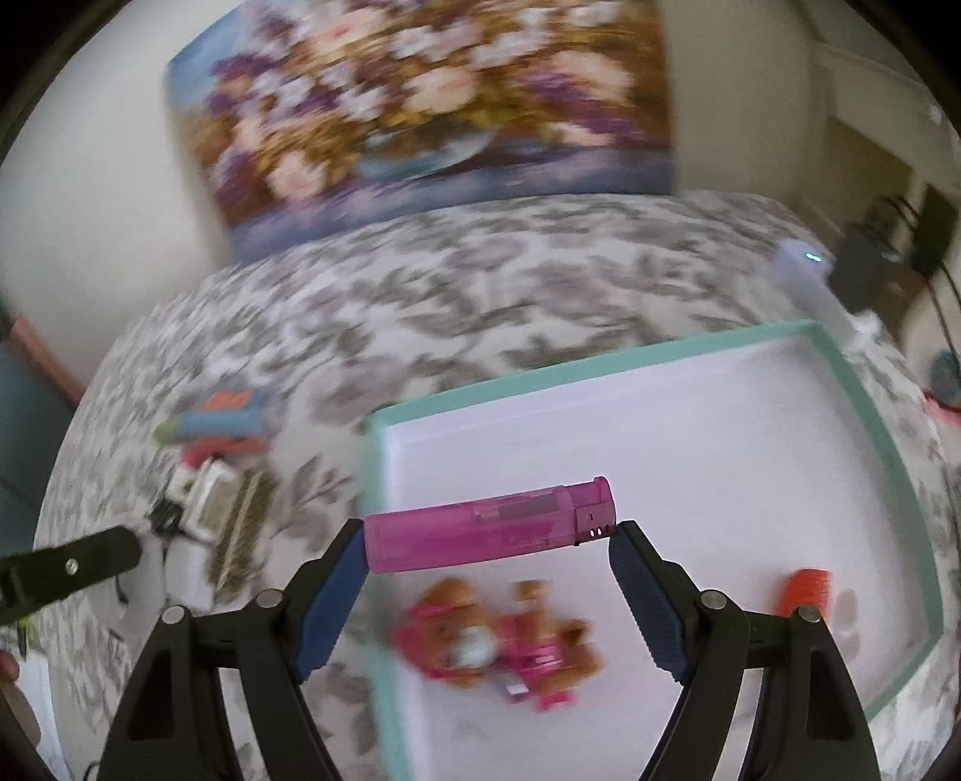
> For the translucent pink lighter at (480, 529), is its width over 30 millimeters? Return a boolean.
False
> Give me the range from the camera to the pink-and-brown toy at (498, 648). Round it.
About 12 centimeters
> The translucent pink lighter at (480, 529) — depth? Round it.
About 11 centimeters
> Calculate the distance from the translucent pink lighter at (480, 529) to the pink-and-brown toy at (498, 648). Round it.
About 5 centimeters
